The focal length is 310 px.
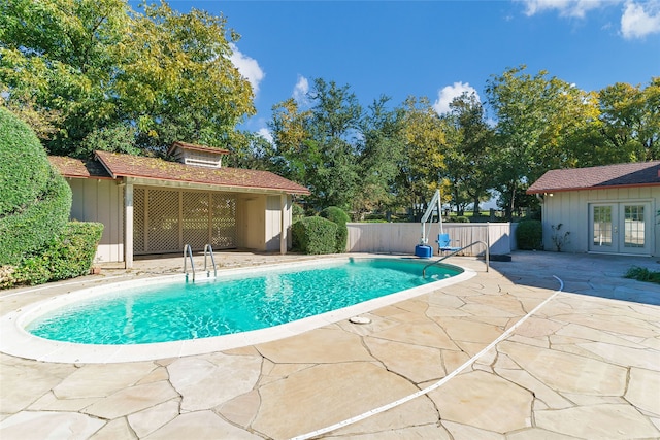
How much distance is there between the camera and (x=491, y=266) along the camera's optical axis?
911 centimetres

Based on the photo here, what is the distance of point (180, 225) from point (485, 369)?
13038 mm

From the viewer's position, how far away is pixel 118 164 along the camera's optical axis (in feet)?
31.0

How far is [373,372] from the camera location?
2.79 metres

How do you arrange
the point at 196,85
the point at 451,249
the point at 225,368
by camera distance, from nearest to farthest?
the point at 225,368 → the point at 451,249 → the point at 196,85

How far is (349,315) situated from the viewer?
439 cm

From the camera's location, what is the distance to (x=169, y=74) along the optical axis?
16078 millimetres

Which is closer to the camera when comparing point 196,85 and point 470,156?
point 196,85

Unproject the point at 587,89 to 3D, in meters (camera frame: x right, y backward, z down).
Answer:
(18.05, -21.58, -9.19)

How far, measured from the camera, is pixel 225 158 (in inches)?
746

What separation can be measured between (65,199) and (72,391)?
625cm

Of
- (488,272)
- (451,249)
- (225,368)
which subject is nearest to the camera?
(225,368)

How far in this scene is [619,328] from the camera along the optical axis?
393 centimetres

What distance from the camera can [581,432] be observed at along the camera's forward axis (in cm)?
200

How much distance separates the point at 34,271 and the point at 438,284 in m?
8.48

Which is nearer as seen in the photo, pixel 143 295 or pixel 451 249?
pixel 143 295

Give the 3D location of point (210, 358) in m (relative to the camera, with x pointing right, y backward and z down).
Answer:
(-1.19, -3.07, 1.38)

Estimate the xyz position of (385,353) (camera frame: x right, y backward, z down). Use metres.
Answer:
(0.57, -3.17, 1.38)

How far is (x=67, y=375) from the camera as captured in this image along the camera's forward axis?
272 centimetres

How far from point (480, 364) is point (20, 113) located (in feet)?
49.7

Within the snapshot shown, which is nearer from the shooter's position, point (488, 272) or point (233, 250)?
point (488, 272)

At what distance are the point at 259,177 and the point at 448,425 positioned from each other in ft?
39.7

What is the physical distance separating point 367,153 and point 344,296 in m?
15.1
